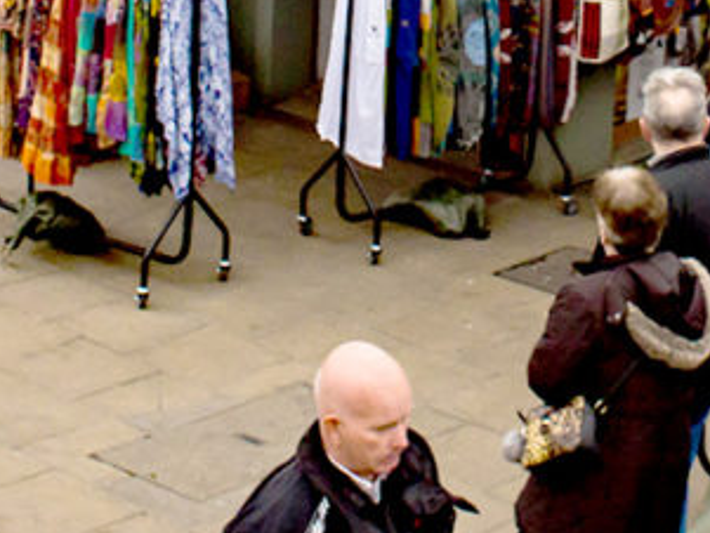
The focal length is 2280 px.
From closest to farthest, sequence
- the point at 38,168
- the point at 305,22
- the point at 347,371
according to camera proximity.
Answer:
1. the point at 347,371
2. the point at 38,168
3. the point at 305,22

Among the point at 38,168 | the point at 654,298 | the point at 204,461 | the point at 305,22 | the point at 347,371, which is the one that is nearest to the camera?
the point at 347,371

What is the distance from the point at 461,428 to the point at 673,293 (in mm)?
2781

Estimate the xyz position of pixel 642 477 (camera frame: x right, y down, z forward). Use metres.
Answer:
(0.81, 0.60, 6.39)

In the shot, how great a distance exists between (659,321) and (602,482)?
0.48 meters

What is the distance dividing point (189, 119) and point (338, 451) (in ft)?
17.2

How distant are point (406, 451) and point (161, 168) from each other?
17.1 ft

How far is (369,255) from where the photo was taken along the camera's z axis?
1095 centimetres

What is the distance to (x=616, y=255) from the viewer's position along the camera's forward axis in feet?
20.9

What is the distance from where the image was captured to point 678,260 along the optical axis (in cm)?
643

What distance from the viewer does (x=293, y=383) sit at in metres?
9.46

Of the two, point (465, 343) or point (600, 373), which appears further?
point (465, 343)

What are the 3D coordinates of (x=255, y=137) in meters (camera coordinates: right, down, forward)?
(-0.55, -0.72, 12.81)

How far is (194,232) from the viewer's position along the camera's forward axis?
1129 cm

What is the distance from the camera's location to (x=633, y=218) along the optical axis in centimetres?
630

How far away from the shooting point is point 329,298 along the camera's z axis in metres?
10.4

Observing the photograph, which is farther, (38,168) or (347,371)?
(38,168)

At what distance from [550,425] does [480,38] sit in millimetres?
4702

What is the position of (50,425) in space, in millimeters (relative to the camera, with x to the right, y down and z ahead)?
(-1176, 616, 9006)

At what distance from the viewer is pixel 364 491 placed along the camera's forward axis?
495 centimetres

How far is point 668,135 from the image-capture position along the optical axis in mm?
7061

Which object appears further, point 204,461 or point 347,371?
point 204,461

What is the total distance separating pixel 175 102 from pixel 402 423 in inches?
207
